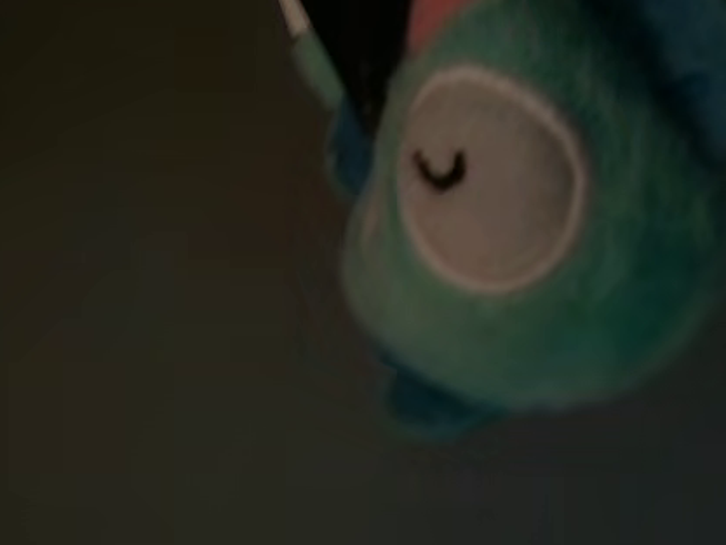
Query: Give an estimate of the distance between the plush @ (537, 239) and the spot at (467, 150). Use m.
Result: 0.010 metres
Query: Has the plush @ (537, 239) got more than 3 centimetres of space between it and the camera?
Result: yep
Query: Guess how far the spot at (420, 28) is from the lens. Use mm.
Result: 65 millimetres
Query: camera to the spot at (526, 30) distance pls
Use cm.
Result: 5.8 centimetres
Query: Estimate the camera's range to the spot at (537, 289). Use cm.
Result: 6.1 centimetres
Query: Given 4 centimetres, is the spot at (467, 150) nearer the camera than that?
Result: nope
